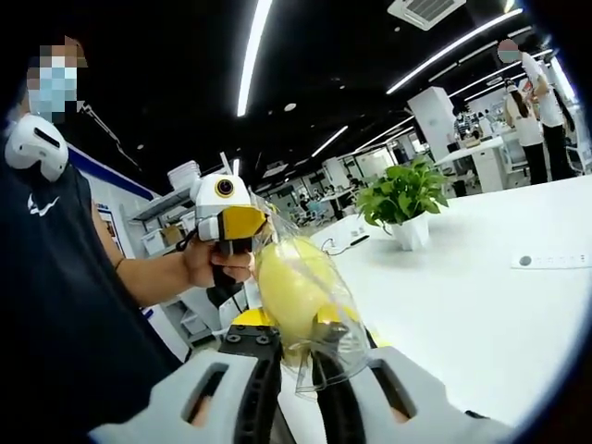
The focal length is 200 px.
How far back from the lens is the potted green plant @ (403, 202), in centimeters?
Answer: 51.9 cm.
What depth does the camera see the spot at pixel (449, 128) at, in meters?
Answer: That's 3.490 m.
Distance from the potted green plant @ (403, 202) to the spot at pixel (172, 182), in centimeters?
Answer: Approximately 238.7 cm.
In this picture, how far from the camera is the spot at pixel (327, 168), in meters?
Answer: Close to 5.835 m.
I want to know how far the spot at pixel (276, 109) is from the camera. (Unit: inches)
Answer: Its depth is about 120.9 in.
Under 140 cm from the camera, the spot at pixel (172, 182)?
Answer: No
